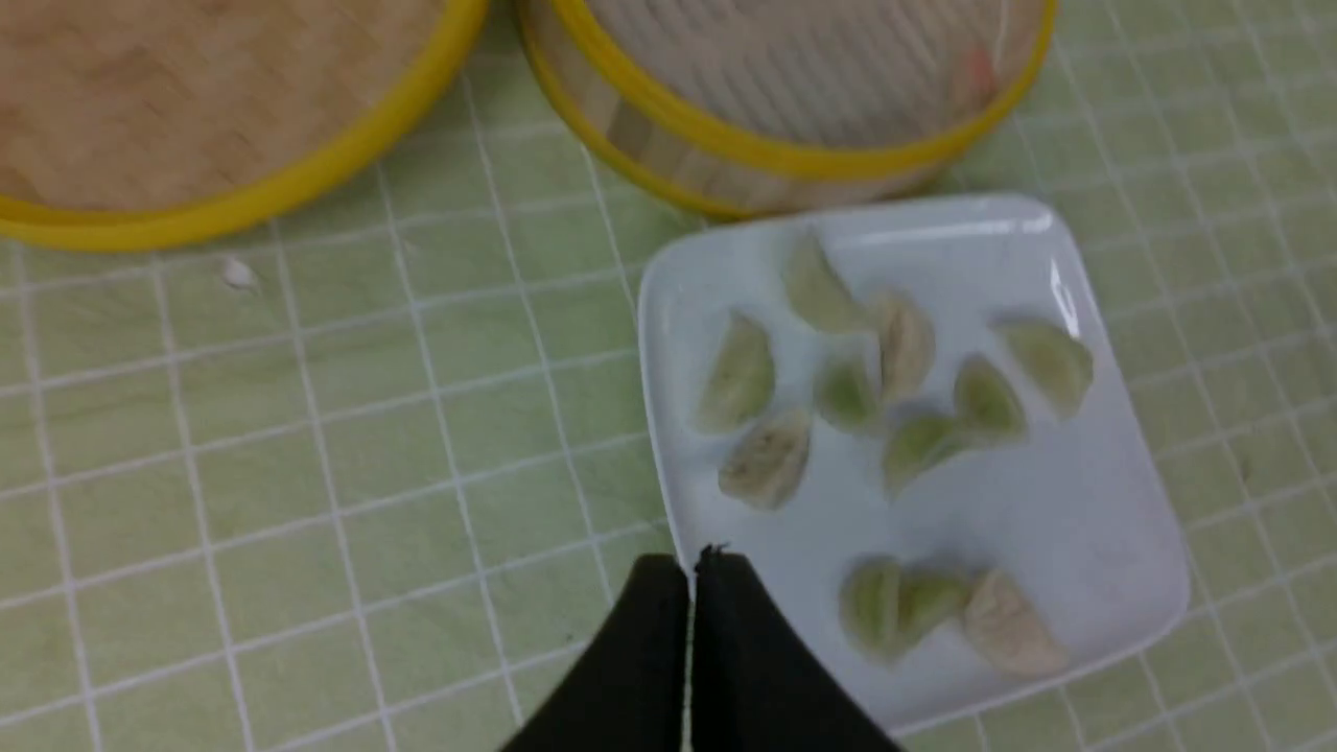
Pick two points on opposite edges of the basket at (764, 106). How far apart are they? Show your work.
Actual size ≈ 20.7 cm
Edge pixels: (556, 108), (1010, 108)
Apparent size = 1010 - 556 = 454 px
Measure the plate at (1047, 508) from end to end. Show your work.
Actual size ≈ 23.2 cm
Edge pixels: (824, 212), (981, 709)
Apparent size = sqrt((981 - 824)^2 + (709 - 212)^2) = 521 px
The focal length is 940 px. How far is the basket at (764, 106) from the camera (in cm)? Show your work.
Depth = focal length * actual size / apparent size = 940 * 20.7 / 454 = 42.9 cm
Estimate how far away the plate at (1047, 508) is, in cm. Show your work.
Depth = focal length * actual size / apparent size = 940 * 23.2 / 521 = 41.9 cm
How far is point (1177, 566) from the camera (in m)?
0.439
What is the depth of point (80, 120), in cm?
36.9
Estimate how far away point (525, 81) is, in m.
0.450
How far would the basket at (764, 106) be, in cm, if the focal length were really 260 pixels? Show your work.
Depth = focal length * actual size / apparent size = 260 * 20.7 / 454 = 11.9 cm
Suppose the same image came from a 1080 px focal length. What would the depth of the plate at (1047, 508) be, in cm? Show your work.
Depth = focal length * actual size / apparent size = 1080 * 23.2 / 521 = 48.1 cm
